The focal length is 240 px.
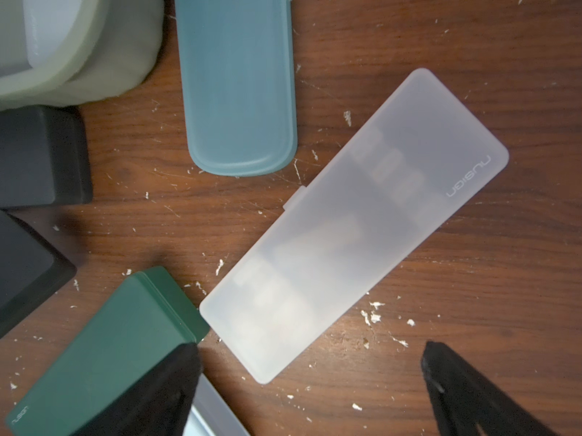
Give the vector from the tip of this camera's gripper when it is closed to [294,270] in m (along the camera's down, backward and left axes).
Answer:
(-0.020, -0.061, 0.001)

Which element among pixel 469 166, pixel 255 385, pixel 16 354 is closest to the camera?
pixel 469 166

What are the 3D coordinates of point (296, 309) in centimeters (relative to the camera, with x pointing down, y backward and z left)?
(5.5, -15.7, -0.4)

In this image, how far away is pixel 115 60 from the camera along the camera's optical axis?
149 millimetres

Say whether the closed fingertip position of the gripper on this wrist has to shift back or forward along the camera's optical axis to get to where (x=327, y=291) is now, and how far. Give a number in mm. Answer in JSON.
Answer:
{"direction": "forward", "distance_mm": 58}

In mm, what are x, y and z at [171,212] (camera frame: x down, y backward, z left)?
(-4, -199, 95)

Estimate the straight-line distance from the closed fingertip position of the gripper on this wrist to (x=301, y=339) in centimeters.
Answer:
6.6

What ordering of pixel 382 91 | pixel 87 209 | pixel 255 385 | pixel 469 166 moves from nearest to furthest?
pixel 469 166, pixel 382 91, pixel 255 385, pixel 87 209

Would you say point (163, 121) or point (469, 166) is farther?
point (163, 121)

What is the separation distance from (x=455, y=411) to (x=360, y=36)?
0.19 m

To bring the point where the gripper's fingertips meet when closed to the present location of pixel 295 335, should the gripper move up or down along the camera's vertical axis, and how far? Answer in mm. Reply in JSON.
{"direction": "down", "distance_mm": 20}

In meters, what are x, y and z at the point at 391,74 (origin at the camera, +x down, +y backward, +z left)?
(-0.088, -0.159, -0.066)

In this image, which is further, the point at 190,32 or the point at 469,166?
the point at 190,32

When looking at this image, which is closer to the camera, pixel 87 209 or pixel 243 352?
pixel 243 352

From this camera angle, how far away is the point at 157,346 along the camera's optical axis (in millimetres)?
179

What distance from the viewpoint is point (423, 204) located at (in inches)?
5.42

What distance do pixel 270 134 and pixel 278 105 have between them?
1.8 cm

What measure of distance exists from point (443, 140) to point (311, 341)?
136 mm

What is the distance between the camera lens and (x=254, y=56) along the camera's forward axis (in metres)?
0.16

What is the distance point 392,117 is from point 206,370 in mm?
221

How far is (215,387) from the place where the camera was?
201mm

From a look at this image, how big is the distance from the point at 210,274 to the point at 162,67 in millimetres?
154

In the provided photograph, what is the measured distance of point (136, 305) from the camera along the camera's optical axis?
18.0 centimetres

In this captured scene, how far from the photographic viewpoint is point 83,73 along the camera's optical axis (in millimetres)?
145

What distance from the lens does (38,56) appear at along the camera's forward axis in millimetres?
181

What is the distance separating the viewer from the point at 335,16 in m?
0.16

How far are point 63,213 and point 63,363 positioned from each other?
0.11 meters
